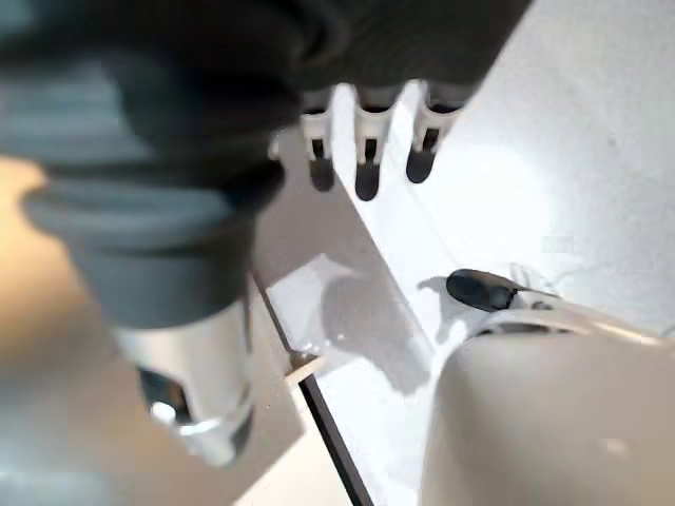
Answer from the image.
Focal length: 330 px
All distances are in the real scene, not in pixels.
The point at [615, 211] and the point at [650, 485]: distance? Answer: around 625 millimetres
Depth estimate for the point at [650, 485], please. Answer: around 130 millimetres
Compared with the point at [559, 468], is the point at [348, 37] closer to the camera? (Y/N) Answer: Y
